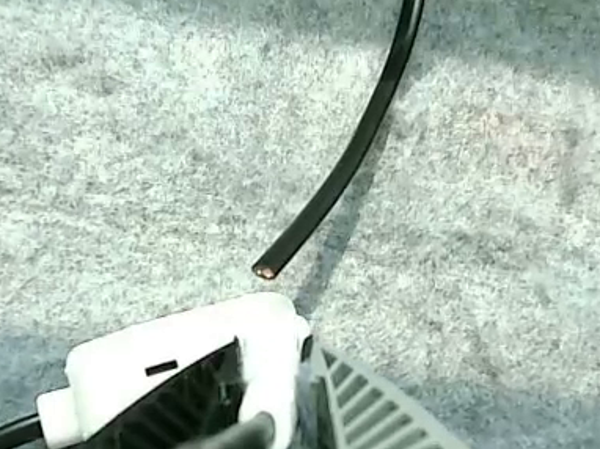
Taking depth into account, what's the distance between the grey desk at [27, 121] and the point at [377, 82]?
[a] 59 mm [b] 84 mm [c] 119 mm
b
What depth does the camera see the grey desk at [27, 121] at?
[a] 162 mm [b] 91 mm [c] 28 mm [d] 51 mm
a
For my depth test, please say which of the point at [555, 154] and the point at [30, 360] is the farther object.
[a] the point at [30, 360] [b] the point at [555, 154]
b
